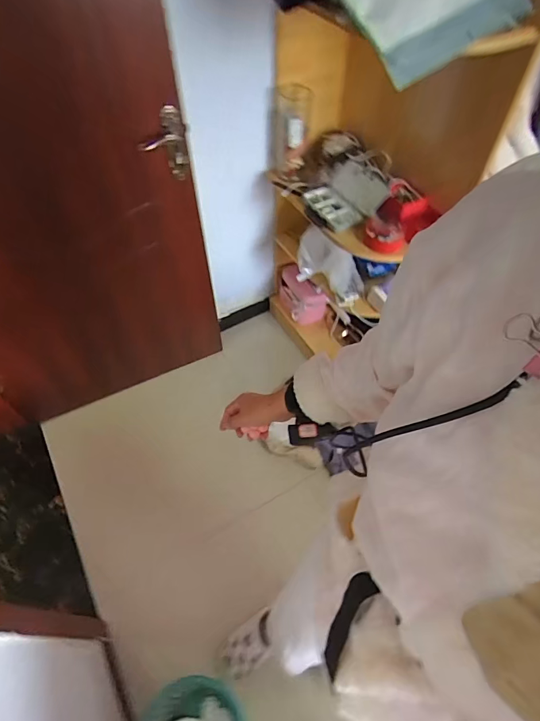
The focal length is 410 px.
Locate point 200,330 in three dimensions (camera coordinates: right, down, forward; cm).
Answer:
(-32.9, -14.1, 195.8)

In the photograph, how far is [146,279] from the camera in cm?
162.7

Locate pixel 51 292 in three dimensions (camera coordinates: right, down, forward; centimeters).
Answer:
(-78.1, -24.3, 147.3)

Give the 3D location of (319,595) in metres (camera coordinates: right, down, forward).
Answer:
(0.068, 0.322, 0.563)

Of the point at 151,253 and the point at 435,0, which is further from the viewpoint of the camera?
the point at 151,253

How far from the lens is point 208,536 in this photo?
1761mm

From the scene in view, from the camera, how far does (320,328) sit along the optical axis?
6.317 feet

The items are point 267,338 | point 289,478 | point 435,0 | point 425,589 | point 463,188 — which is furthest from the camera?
point 267,338

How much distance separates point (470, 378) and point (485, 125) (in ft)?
3.497

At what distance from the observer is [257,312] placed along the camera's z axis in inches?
82.10

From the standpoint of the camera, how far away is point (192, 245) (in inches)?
64.62

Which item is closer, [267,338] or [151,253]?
[151,253]

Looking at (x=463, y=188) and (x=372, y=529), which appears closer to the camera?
(x=372, y=529)

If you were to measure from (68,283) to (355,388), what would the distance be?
50.67 inches

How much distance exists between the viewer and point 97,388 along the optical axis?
5.965ft

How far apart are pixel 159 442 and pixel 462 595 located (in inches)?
70.68

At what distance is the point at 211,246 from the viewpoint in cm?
170.9

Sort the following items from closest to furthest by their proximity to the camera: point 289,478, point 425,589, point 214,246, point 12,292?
point 425,589
point 12,292
point 214,246
point 289,478

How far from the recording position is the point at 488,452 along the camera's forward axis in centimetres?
22.2

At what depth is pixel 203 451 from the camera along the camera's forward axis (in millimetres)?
1949

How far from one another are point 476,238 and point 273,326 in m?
1.915

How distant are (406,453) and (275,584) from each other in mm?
1637

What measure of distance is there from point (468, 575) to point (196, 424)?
1819mm
